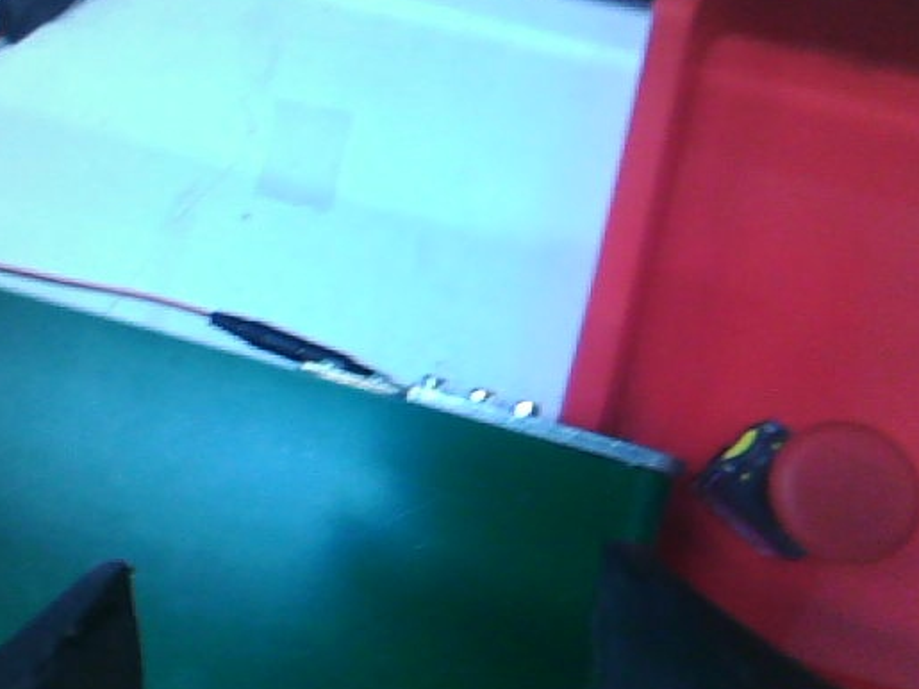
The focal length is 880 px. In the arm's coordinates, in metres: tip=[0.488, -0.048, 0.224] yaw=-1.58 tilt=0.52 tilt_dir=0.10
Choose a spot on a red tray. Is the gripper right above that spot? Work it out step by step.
Red tray: at (766, 281)
Going straight down, the gripper lands at: (408, 568)
Error right in the image ≈ 0.128 m
Error up in the image ≈ 0.095 m
Image right, in the arm's axes = (cos(yaw), sin(yaw)) = (cos(-1.58), sin(-1.58)) = (-0.009, -1.000)
Image up, in the arm's axes = (-sin(yaw), cos(yaw)) = (1.000, -0.009)
Move = error right · image right + error up · image up = 0.128 · (-0.009, -1.000) + 0.095 · (1.000, -0.009) = (0.094, -0.129) m
Target = tip + move = (0.488, -0.048) + (0.094, -0.129) = (0.582, -0.177) m
Length of the move = √(0.094² + (-0.129)²) = 0.160 m
Lined up (within 0.02 m)? 0.160 ≥ 0.02, so no
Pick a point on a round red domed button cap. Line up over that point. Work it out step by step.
Round red domed button cap: at (846, 489)
Going straight down, the gripper lands at: (408, 568)
Error right in the image ≈ 0.116 m
Error up in the image ≈ 0.019 m
Image right, in the arm's axes = (cos(yaw), sin(yaw)) = (cos(-1.58), sin(-1.58)) = (-0.009, -1.000)
Image up, in the arm's axes = (-sin(yaw), cos(yaw)) = (1.000, -0.009)
Move = error right · image right + error up · image up = 0.116 · (-0.009, -1.000) + 0.019 · (1.000, -0.009) = (0.018, -0.116) m
Target = tip + move = (0.488, -0.048) + (0.018, -0.116) = (0.506, -0.164) m
Length of the move = √(0.018² + (-0.116)²) = 0.117 m
Lined up to begin with (within 0.02 m)? 0.117 ≥ 0.02, so no
